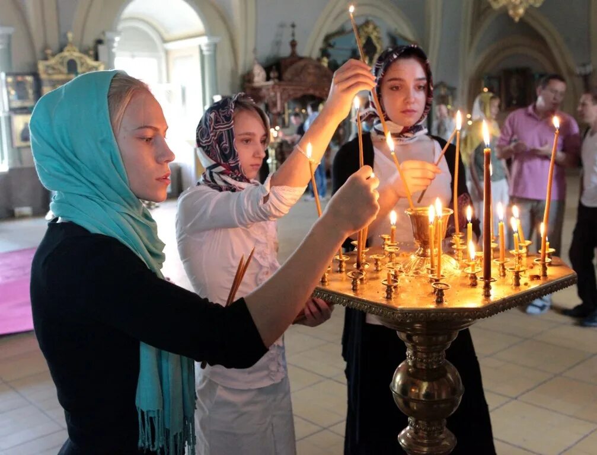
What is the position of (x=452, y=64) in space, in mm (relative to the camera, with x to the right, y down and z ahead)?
(4389, -4652, 18344)

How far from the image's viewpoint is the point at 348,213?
1.32 metres

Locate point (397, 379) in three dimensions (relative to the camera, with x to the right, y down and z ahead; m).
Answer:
(0.29, 0.45, 1.89)

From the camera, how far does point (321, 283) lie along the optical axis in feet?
5.73

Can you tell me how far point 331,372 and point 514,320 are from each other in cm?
182

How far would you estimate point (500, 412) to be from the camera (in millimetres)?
3486

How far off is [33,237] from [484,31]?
1479 centimetres

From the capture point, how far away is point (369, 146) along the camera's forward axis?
2.46 meters

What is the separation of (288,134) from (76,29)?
5178mm

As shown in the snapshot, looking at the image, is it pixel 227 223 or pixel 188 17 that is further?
pixel 188 17

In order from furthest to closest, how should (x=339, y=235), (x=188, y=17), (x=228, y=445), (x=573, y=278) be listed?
(x=188, y=17)
(x=228, y=445)
(x=573, y=278)
(x=339, y=235)

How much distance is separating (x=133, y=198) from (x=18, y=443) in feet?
8.11

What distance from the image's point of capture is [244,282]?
2.18 meters

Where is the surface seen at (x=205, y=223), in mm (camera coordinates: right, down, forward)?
(-302, -14, 2082)

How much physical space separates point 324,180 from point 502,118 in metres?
10.9

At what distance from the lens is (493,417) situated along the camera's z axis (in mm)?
3432

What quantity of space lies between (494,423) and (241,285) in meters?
1.89

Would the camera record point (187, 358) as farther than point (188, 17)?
No

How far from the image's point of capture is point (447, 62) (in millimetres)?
18219

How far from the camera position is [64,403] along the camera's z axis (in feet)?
4.54

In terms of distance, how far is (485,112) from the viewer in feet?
19.8

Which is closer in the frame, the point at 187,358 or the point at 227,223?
the point at 187,358

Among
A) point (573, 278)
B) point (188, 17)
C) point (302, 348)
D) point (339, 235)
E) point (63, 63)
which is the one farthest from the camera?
point (188, 17)
